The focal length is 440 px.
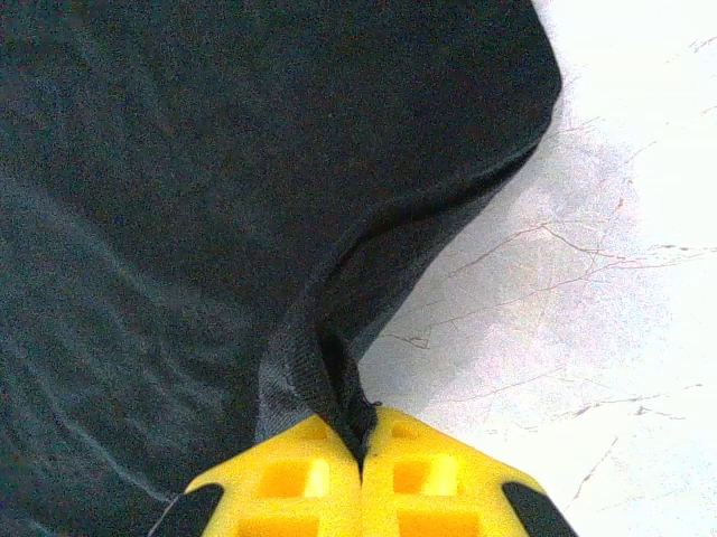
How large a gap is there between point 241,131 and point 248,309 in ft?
0.269

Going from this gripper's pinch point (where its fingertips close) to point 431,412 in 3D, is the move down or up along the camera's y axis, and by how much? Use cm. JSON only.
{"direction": "down", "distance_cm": 2.4}

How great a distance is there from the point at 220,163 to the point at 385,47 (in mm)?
91

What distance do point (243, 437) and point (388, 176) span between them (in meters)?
0.154

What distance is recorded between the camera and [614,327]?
0.480 ft

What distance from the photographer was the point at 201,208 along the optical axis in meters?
0.212

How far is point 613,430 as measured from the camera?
0.499ft

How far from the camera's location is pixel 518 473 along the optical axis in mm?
65

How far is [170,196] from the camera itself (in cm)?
21.9

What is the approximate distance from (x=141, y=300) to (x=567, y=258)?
212mm

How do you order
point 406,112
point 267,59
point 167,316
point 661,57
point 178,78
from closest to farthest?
point 661,57
point 406,112
point 267,59
point 178,78
point 167,316

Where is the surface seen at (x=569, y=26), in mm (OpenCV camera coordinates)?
(68, -77, 137)

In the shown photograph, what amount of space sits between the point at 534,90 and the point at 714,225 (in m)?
0.068

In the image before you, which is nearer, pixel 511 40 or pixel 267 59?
pixel 511 40

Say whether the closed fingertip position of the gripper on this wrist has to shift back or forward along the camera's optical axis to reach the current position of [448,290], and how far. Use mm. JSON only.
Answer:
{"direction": "forward", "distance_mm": 77}

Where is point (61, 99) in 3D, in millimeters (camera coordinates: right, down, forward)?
(-166, -97, 247)

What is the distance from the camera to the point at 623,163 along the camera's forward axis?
137 mm

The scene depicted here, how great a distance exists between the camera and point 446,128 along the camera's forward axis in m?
0.158

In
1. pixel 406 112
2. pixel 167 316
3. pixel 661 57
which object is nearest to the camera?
pixel 661 57

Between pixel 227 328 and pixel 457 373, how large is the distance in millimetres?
113

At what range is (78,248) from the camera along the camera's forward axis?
26.0cm

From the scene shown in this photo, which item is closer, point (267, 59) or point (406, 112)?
point (406, 112)

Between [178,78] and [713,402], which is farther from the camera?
[178,78]

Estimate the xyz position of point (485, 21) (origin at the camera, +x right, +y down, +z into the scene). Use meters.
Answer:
(0.044, -0.084, 0.147)

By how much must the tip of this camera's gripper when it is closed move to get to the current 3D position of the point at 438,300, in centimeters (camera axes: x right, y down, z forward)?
(3.2, -2.3, 7.9)

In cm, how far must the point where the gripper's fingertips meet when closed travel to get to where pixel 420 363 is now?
9.1

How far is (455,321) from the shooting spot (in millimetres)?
170
